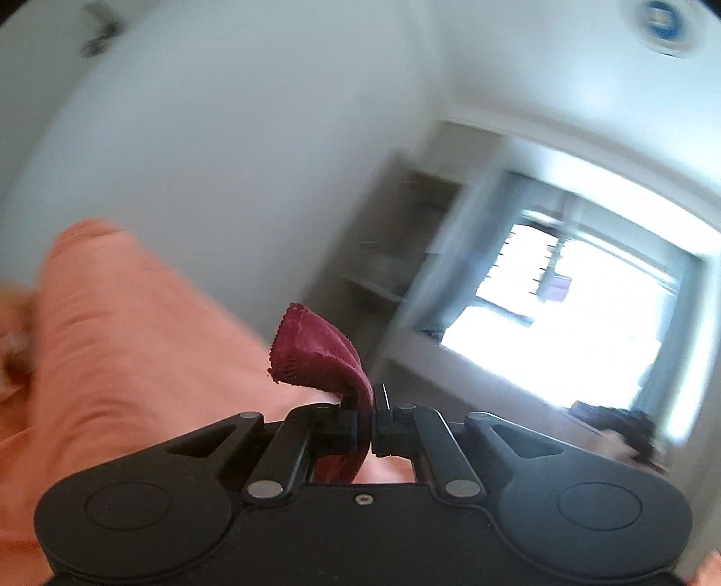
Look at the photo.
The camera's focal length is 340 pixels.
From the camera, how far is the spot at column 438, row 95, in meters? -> 2.027
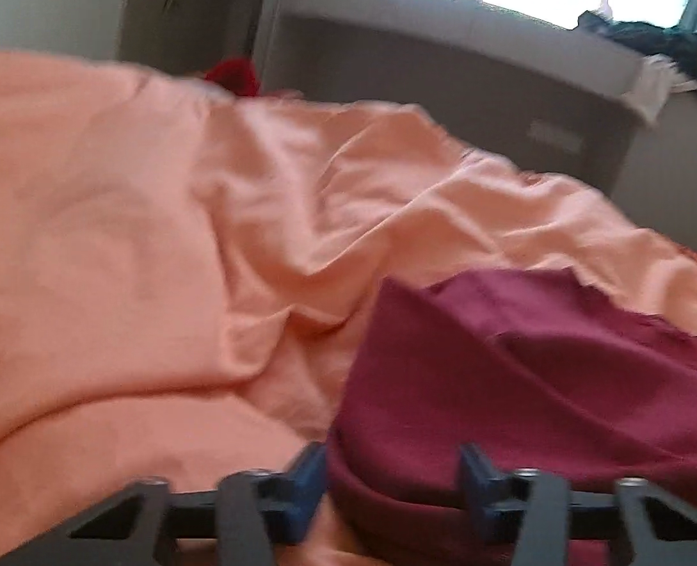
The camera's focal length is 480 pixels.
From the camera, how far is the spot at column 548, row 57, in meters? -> 1.388
